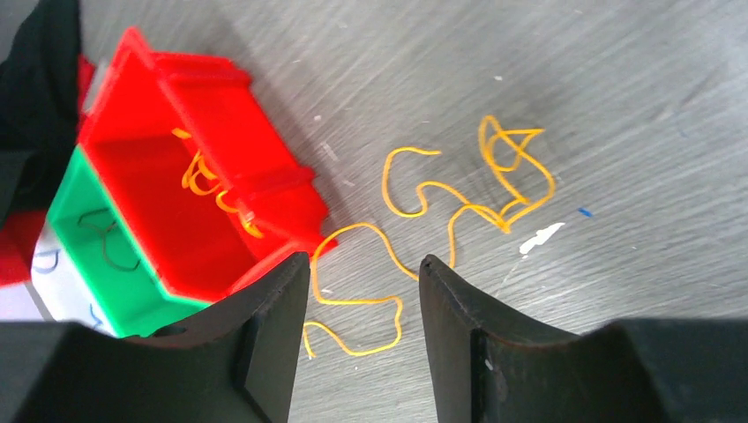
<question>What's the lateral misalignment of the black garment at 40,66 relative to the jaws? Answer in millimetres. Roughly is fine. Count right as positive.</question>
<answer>-334</answer>
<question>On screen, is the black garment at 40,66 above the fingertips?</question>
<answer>yes</answer>
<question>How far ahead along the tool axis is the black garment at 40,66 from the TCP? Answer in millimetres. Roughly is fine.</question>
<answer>286</answer>
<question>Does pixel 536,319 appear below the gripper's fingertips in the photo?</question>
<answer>yes</answer>
